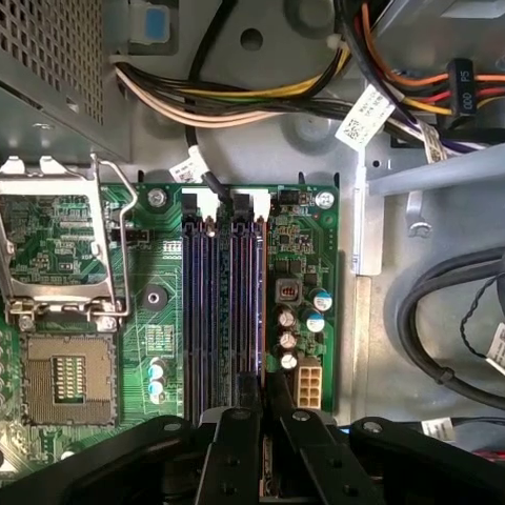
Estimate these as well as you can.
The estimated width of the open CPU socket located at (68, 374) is 4.0 centimetres.
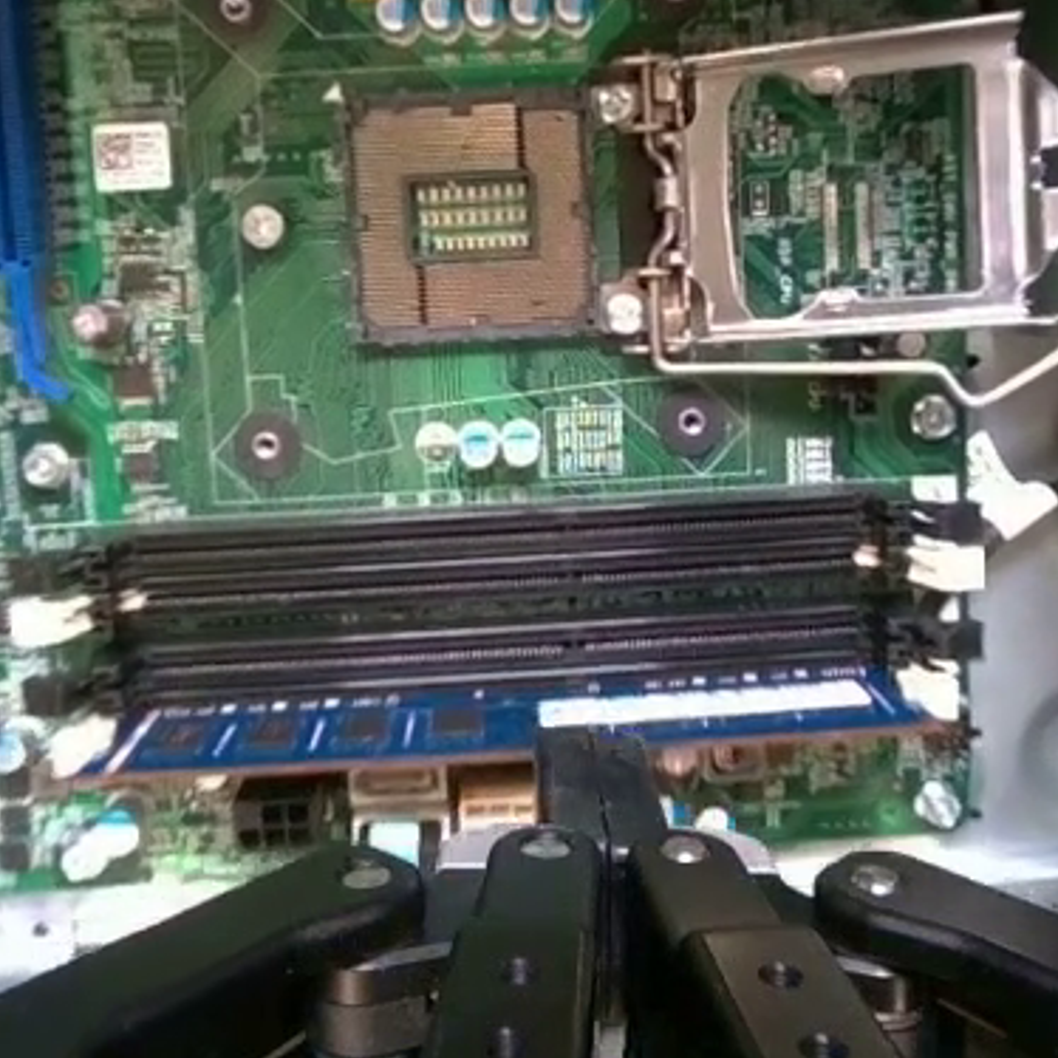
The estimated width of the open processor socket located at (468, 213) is 4.0 centimetres.
